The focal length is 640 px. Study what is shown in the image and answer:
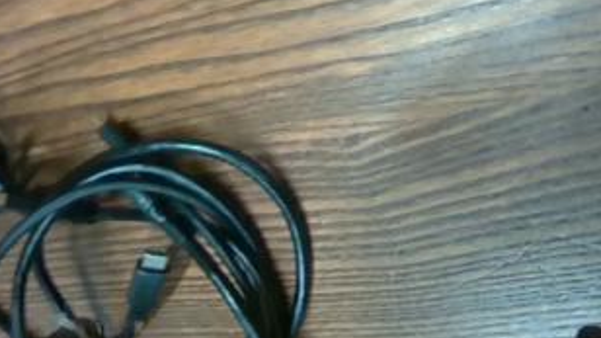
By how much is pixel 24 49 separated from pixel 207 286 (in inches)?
4.30

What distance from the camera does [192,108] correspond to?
212 millimetres

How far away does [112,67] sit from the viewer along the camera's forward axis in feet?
0.727

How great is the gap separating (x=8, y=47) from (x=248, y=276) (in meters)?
0.124

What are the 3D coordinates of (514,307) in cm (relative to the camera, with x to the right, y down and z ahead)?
(6.3, 4.0, 18.3)

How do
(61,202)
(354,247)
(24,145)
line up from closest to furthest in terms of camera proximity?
(354,247) → (61,202) → (24,145)

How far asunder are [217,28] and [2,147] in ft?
0.361

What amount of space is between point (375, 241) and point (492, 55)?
0.068 m

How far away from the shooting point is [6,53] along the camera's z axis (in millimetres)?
241

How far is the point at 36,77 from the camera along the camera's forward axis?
0.238m

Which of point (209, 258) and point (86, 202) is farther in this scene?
point (86, 202)

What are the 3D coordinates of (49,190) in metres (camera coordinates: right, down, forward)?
(-0.090, 0.007, 0.236)

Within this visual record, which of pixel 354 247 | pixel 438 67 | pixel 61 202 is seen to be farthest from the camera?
pixel 61 202

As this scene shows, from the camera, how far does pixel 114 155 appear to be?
0.225 m

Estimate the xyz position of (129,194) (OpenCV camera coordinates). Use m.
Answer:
(-0.059, 0.008, 0.226)

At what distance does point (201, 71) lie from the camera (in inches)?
8.10

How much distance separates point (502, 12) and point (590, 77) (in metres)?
0.028

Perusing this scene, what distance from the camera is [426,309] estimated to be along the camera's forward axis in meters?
0.196

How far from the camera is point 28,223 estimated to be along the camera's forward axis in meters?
0.236

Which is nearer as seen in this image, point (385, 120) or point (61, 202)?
point (385, 120)

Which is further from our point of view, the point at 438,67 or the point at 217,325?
the point at 217,325

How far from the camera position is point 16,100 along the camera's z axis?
0.246 metres

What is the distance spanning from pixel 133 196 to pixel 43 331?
95mm
